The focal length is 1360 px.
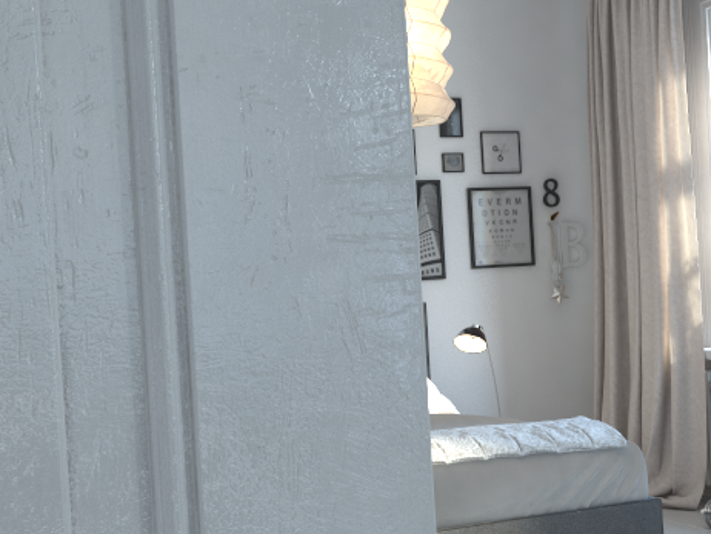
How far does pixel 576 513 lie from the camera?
15.3 feet

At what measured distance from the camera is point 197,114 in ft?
2.18

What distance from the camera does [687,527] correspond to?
5.88 meters

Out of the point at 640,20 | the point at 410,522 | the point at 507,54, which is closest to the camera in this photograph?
the point at 410,522

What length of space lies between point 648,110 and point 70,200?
599cm

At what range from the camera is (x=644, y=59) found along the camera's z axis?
643 cm

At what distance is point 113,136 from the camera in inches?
26.0

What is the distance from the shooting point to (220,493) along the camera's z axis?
66cm

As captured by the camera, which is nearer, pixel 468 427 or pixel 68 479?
pixel 68 479

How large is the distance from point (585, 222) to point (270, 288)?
6.68 m

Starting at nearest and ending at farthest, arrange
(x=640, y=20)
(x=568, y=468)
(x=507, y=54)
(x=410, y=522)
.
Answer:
(x=410, y=522) < (x=568, y=468) < (x=640, y=20) < (x=507, y=54)

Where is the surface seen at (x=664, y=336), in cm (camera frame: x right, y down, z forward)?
(146, 33, 635)

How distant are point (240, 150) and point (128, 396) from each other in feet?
0.43

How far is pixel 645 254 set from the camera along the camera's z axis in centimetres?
650

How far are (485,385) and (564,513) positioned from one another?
235 centimetres

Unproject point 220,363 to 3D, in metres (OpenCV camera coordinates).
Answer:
(-0.06, 0.05, 0.67)

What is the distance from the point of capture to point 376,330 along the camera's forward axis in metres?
0.69

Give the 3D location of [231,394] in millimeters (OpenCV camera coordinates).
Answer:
(-59, 62, 667)

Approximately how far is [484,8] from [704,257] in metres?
1.75

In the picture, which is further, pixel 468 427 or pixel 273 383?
pixel 468 427

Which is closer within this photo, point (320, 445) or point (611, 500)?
point (320, 445)

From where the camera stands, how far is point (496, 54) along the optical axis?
7.08 m

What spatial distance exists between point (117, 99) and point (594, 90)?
21.2ft
